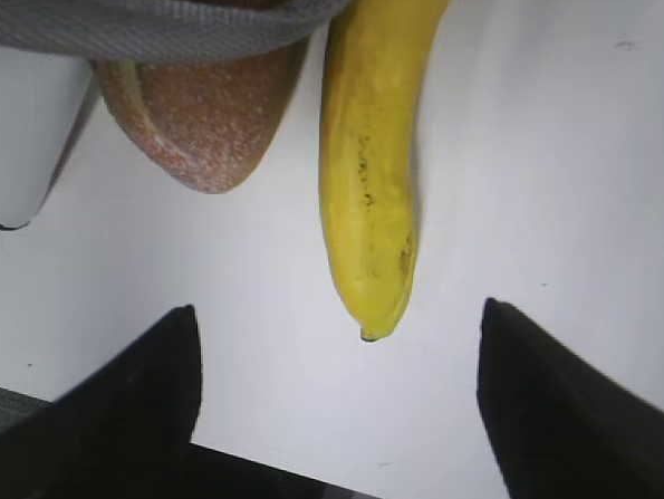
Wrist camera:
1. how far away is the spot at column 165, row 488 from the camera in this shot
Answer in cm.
10.4
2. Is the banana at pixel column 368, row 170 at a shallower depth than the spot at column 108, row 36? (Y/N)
N.
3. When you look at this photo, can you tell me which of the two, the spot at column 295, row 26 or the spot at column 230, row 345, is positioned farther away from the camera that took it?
spot at column 230, row 345
